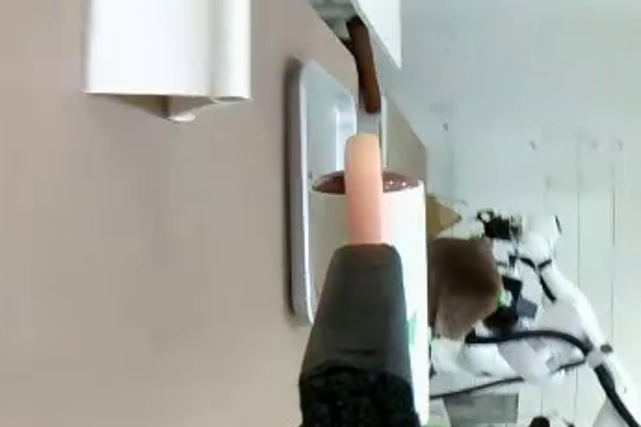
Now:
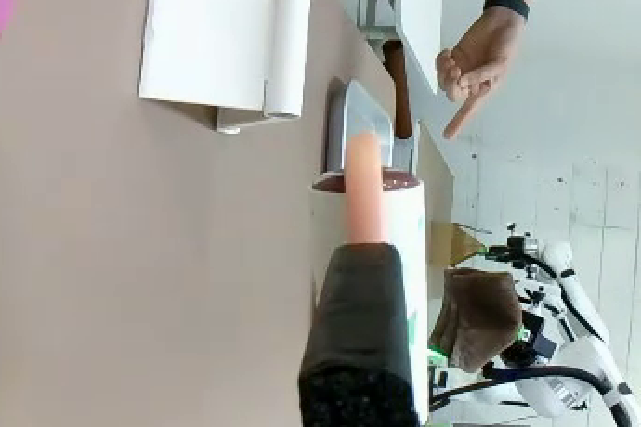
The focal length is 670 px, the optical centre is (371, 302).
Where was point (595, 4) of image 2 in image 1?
out of view
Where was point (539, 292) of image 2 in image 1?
[515, 255]
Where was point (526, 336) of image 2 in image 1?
[507, 301]
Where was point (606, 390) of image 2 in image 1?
[589, 351]
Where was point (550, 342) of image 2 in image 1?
[531, 304]
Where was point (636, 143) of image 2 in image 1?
[606, 104]
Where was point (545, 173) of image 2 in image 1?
[517, 139]
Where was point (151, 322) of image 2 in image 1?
[114, 314]
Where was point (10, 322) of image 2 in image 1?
out of view
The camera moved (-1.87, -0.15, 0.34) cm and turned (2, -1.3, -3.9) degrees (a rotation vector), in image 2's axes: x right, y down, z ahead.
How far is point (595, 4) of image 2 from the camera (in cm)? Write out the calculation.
In image 1: out of view, so can't triangulate
Depth ≈ 303.9 cm
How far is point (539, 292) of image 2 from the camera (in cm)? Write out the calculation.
In image 1: (515, 255)
Lens distortion: small
With the camera's turn undone = (515, 255) rotated by (-2, 1.3, 3.9) degrees = (533, 289)
Parallax in x = 533 − 539 = -6 px, too small to triangulate
Depth ≈ 116.0 cm
